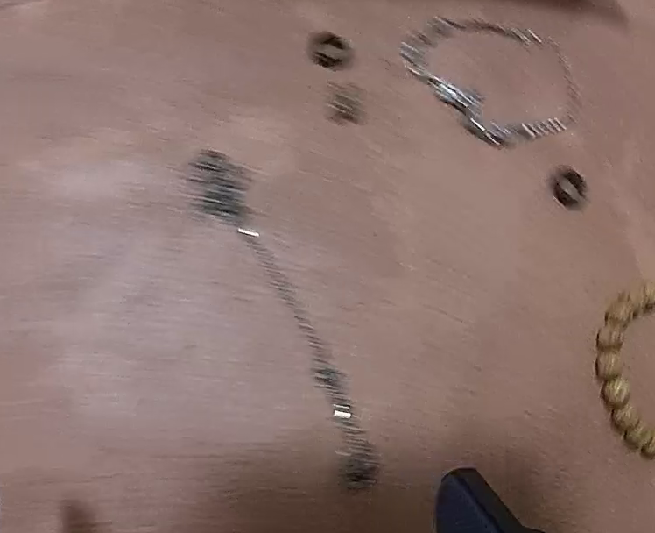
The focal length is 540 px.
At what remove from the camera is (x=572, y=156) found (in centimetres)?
18.6

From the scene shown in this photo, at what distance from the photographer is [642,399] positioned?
162 millimetres

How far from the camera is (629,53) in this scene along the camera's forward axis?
0.689 ft

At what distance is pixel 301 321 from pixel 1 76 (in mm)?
144

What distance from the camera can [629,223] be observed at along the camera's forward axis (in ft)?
0.594

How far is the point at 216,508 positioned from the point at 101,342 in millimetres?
59

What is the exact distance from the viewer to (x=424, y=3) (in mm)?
199

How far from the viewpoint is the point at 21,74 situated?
16.8 cm

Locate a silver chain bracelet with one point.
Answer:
(489, 88)

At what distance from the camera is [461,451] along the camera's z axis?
149 mm

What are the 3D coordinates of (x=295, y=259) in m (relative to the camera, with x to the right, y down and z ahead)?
(-0.009, -0.002, 0.160)

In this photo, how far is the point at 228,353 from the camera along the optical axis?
0.149 metres

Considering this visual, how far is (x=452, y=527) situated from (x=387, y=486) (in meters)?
0.043

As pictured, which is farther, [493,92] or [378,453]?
[493,92]

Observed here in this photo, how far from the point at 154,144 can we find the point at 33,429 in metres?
0.098

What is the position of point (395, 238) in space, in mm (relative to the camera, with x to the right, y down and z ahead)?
(21, -9, 166)

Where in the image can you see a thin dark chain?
(298, 323)

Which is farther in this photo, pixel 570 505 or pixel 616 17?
pixel 616 17

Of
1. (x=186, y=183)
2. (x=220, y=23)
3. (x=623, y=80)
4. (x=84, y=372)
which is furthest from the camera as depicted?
(x=623, y=80)
